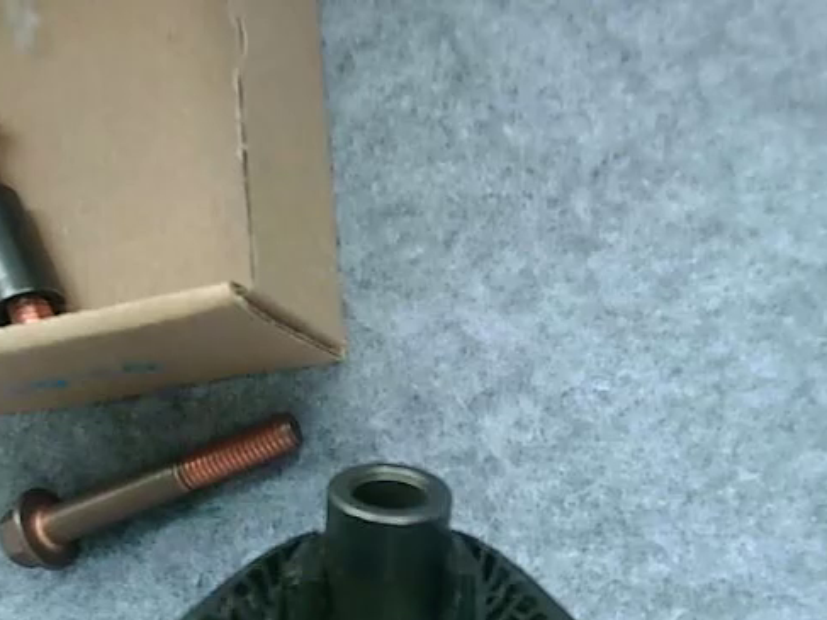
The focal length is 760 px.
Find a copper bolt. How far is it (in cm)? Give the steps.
Pixel: (148, 491)
Endpoints: (1, 541), (297, 450)
Size in the image = sqrt((297 - 1)^2 + (541 - 450)^2) = 310 px
Real size ≈ 7.3 cm
Depth = focal length * real size / size in the image = 760 * 7.3 / 310 = 17.9 cm
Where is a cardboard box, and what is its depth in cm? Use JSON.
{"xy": [286, 255], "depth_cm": 15.2}
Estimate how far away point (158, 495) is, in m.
0.180
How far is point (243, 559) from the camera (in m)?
0.182
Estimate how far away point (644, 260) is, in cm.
16.8
